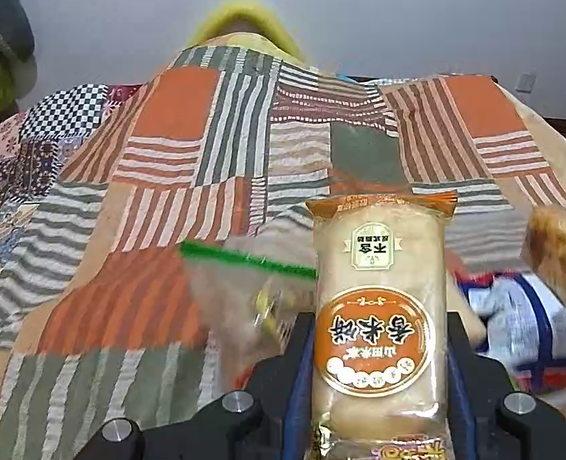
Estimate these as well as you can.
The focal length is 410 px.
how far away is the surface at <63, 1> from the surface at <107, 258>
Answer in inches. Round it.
About 53 inches apart.
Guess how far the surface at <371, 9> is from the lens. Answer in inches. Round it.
54 inches.
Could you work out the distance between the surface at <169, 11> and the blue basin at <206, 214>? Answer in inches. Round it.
The camera can't see the blue basin from here.
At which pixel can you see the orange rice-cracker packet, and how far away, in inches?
<379, 323>, 4 inches
